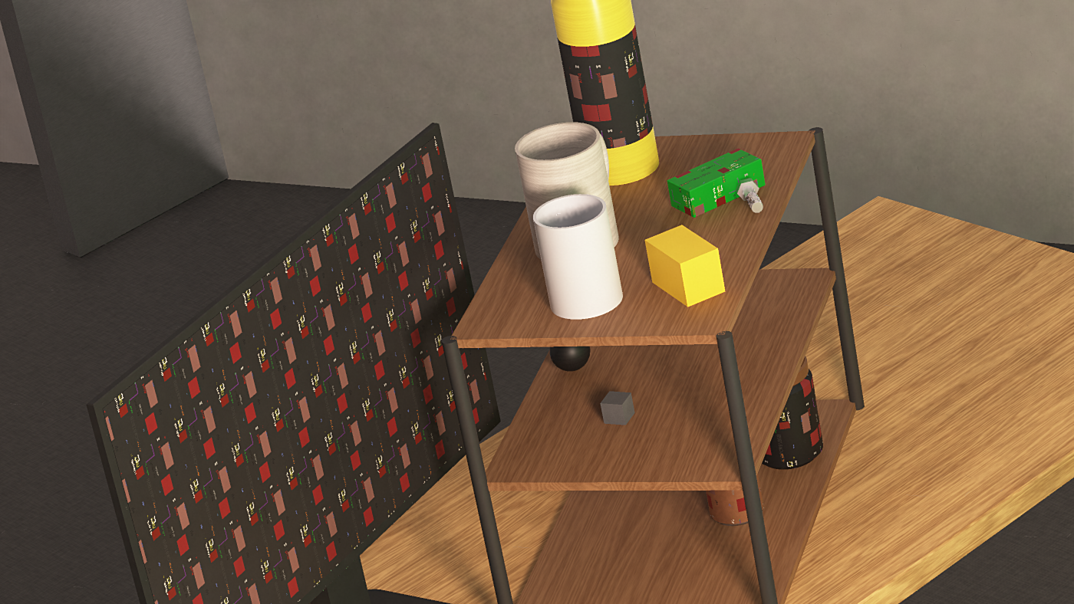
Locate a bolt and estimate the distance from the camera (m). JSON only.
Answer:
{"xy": [749, 194], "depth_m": 3.316}

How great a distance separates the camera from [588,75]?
11.038ft

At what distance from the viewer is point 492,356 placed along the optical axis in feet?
18.037

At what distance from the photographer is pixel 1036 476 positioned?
3417mm

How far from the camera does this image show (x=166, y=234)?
19.987 ft

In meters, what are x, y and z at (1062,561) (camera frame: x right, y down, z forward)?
(0.706, 0.349, 4.710)

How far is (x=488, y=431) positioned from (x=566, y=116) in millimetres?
2433

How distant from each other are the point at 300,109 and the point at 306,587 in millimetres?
2949

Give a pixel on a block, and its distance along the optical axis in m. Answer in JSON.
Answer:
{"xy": [685, 265], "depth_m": 3.155}

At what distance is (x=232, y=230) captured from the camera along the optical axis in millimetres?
6062

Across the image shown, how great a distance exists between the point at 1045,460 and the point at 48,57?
2.865 m

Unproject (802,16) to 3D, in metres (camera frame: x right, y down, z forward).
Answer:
(0.418, -0.449, 5.510)

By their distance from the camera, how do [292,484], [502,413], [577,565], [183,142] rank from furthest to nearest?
[183,142], [502,413], [577,565], [292,484]

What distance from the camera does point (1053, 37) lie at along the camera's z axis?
17.448 feet

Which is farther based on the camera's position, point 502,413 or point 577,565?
point 502,413

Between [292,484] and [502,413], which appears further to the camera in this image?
[502,413]

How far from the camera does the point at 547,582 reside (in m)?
3.384

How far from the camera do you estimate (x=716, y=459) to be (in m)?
3.229

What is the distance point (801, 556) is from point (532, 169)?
463 millimetres
